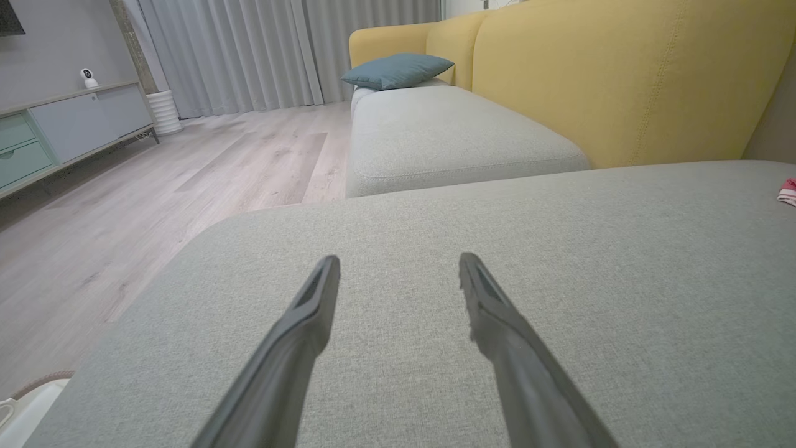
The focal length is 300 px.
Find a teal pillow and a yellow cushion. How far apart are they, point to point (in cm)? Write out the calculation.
Teal pillow: at (402, 70), depth ≈ 157.7 cm
Yellow cushion: at (645, 76), depth ≈ 56.2 cm
Offset across the image ≈ 72.5 cm
Depth offset = 157.7 - 56.2 = 101.5 cm
Distance = √(offset across the image² + depth offset²) = √(72.5² + 101.5²) = 124.7 cm
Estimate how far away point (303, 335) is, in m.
0.074
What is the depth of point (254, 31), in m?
3.058
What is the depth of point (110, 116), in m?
2.027
